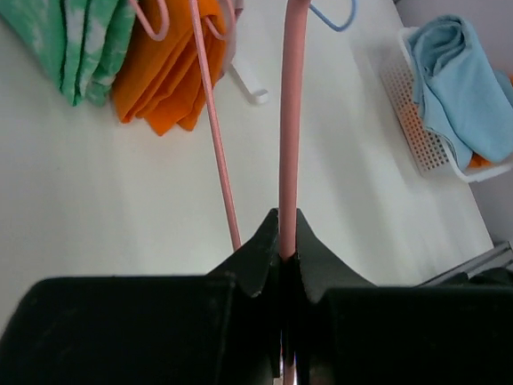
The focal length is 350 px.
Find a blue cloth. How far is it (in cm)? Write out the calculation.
Position in the image: (469, 104)
Opposite edges: (416, 31), (506, 158)
Apparent size = √((506 − 416)² + (158 − 31)²) = 156 px
True size ≈ 33.4 cm
Distance from the camera = focal length × true size ÷ apparent size = 350 × 33.4 ÷ 156 = 74.9 cm
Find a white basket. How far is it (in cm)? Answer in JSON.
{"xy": [434, 157], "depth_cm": 70.4}
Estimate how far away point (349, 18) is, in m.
0.781
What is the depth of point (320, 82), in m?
0.701
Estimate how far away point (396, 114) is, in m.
0.787
